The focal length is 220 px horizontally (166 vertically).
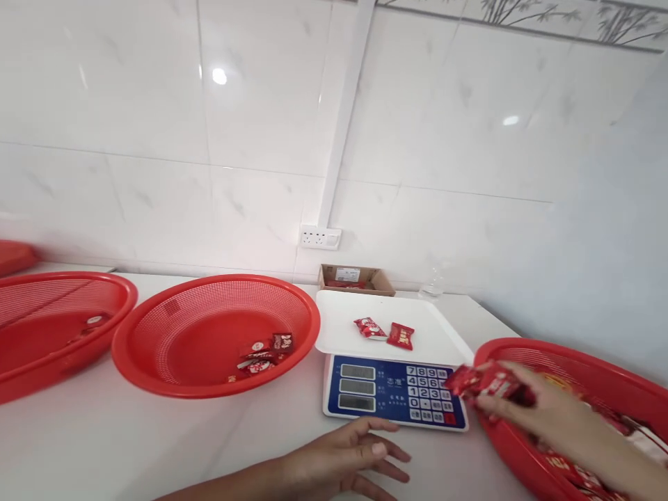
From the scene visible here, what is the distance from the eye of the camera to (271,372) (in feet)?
0.992

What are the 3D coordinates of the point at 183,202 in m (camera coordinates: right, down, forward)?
(-0.422, -0.178, 0.578)

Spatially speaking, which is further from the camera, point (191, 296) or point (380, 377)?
point (191, 296)

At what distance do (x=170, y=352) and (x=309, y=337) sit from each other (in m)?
0.290

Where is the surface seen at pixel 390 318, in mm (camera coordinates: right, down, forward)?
(122, 200, 498)

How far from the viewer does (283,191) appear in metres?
0.590

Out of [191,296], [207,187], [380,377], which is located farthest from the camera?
[207,187]

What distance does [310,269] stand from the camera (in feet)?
2.377

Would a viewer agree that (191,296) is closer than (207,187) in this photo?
Yes

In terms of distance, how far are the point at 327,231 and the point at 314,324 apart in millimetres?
342

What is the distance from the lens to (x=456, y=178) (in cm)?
61.2

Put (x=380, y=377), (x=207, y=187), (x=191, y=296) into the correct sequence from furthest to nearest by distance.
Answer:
(x=207, y=187) > (x=191, y=296) > (x=380, y=377)

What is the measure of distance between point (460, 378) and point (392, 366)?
0.140 meters

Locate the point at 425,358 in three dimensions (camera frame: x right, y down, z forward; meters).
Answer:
(0.165, 0.262, 0.418)

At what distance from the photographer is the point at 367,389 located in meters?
0.375

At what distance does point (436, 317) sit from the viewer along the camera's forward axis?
1.706 feet

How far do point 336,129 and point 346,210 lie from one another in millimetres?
250

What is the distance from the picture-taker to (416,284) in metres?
0.764

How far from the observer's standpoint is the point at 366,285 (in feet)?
2.516

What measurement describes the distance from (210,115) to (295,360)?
0.692 m

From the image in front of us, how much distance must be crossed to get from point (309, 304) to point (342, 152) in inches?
19.05

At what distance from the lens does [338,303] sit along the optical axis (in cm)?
52.0
